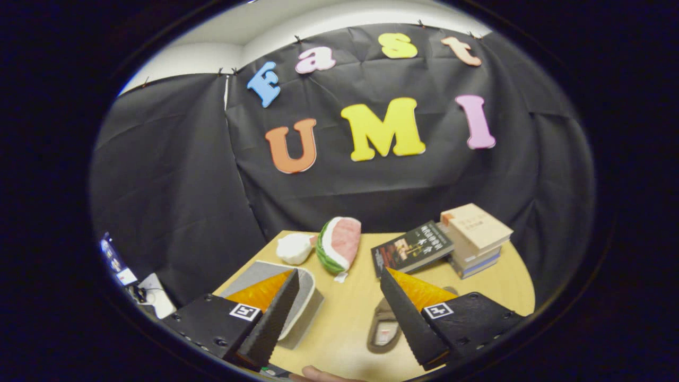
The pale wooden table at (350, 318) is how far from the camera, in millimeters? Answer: Roughly 348 mm
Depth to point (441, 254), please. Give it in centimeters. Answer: Roughly 43.2 cm
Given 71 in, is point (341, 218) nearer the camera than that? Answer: Yes
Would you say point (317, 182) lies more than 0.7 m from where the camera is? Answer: Yes
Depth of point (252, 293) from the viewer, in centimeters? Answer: Roughly 8.7 cm
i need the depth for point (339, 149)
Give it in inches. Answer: Roughly 31.6 in
